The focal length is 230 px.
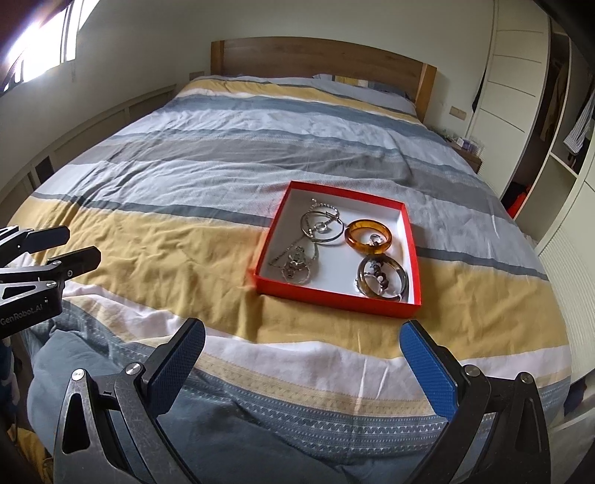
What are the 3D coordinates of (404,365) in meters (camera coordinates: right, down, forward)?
(0.111, 0.121, 0.212)

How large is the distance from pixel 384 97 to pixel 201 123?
124.2 centimetres

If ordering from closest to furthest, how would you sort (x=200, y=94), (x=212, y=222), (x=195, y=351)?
(x=195, y=351) → (x=212, y=222) → (x=200, y=94)

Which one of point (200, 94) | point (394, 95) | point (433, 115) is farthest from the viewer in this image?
point (433, 115)

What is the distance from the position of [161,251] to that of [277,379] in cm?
23.5

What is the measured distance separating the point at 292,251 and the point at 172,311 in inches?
7.13

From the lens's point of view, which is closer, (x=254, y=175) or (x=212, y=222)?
(x=212, y=222)

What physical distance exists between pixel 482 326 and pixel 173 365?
0.371m

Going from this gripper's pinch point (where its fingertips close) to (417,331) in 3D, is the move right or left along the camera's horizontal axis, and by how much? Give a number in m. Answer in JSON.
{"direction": "right", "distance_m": 0.052}

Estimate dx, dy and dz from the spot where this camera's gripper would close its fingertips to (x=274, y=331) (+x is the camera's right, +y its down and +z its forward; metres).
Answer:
(-0.032, 0.049, 0.115)

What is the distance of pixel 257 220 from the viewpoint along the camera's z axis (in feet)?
1.171

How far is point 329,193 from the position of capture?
38.7cm

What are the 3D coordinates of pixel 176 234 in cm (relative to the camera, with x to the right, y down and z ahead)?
(-19.5, -3.0, 31.4)

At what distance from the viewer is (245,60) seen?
4.387 ft

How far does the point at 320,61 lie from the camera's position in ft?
4.277

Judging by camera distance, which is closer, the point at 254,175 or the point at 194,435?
the point at 194,435

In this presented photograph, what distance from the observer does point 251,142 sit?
0.580 m

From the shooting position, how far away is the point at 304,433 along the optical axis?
16.2 centimetres

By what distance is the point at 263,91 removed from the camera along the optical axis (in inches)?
46.14

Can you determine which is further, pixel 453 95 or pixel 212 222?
pixel 453 95

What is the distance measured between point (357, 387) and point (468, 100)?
2303 millimetres

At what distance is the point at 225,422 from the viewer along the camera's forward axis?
155mm

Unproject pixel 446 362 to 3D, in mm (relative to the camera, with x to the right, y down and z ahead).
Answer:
(55, 42, 68)

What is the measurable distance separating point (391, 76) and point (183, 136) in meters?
1.622

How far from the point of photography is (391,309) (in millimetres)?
254

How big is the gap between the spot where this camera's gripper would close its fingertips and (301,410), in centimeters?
11.6

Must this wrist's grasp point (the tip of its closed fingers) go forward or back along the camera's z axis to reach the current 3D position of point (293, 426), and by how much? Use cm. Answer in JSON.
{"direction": "forward", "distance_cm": 3.6}
